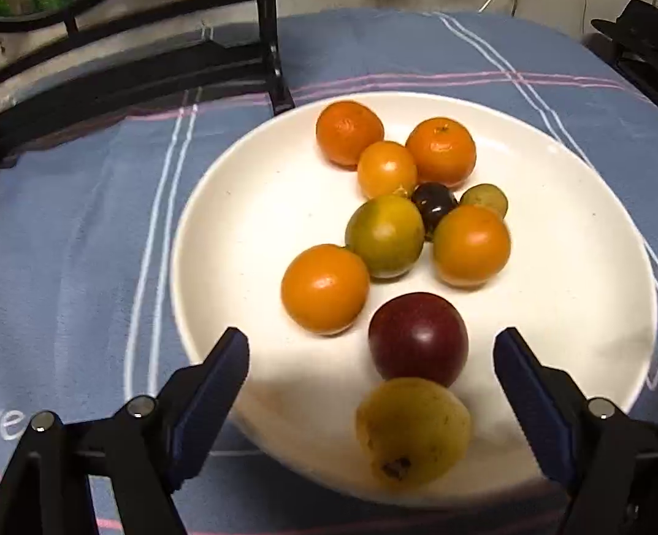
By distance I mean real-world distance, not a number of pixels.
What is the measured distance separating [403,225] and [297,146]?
4.13 inches

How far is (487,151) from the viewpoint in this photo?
234 mm

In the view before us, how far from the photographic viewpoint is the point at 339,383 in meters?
0.160

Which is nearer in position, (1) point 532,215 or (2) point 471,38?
(1) point 532,215

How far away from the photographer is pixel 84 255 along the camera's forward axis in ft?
0.677

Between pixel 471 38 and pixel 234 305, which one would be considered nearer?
pixel 234 305

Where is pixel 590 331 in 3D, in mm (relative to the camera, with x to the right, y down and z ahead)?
(135, 37, 161)

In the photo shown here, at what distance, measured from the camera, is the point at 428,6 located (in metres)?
0.791

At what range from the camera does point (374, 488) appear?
10.9 cm

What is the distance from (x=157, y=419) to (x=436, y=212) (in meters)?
0.161

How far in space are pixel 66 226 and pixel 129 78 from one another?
0.458 ft

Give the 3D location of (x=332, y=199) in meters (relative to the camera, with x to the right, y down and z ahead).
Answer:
(0.002, -0.041, 0.226)

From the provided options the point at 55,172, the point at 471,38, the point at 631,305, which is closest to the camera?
the point at 631,305

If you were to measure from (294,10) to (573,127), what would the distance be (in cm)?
80.8

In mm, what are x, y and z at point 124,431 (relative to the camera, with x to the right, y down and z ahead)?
(-45, 36, 68)

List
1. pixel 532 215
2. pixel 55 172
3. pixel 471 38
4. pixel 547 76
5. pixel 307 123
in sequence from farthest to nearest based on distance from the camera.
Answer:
pixel 471 38 > pixel 547 76 > pixel 55 172 > pixel 307 123 > pixel 532 215

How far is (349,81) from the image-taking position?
0.987 ft

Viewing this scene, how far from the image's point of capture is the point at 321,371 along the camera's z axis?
0.164 metres

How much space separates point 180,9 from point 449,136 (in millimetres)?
230

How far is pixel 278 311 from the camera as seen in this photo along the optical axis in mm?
183

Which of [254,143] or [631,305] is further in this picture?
[254,143]

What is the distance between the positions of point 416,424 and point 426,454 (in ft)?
0.034

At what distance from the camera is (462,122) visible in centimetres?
23.9
